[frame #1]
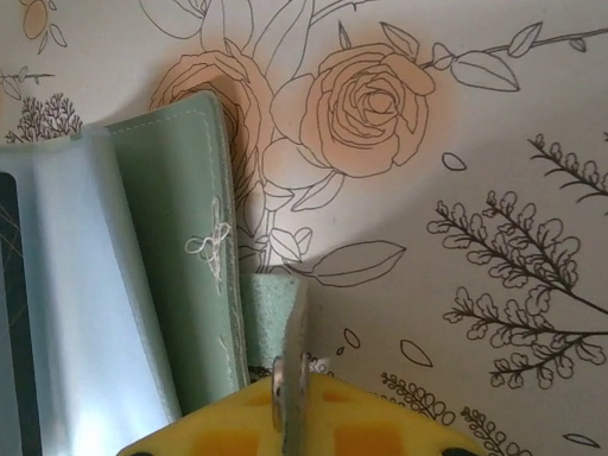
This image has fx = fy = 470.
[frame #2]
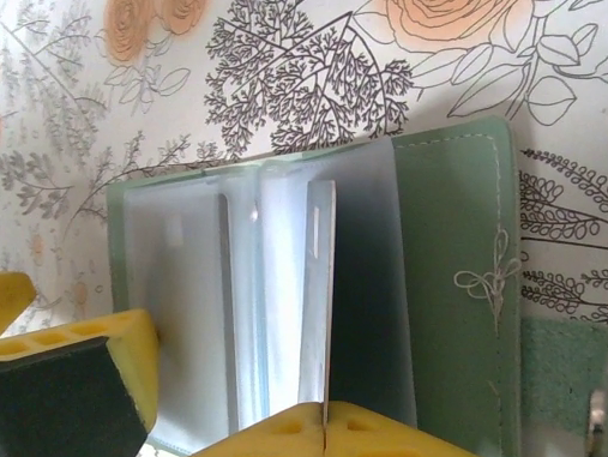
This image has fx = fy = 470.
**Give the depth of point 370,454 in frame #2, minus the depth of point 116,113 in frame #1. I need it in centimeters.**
-5.6 centimeters

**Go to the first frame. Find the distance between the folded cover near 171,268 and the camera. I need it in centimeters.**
11.3 centimeters

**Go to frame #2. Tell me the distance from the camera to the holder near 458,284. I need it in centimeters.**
10.3 centimeters

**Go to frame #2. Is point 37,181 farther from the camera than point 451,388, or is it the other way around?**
Point 37,181

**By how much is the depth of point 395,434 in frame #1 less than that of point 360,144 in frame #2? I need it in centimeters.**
5.2 centimeters

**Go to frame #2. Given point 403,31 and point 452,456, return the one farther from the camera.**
Point 403,31

